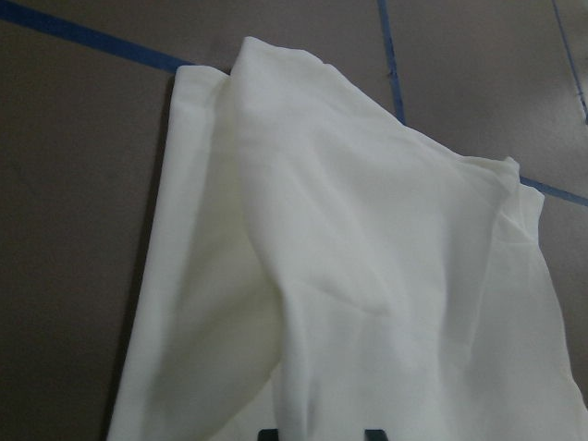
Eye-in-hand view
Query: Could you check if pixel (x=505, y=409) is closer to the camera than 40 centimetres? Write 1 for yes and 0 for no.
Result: 1
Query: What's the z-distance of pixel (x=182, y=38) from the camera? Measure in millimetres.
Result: Pixel (x=182, y=38) sits about 228 millimetres away.
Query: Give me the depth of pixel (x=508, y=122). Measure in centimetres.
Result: The depth is 43.3 centimetres.
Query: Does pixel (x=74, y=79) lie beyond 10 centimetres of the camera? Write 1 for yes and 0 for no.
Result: 1
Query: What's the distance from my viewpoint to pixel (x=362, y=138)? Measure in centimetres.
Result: Approximately 26.5 centimetres.
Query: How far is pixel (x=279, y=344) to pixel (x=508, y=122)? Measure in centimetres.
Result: The distance is about 36.1 centimetres.
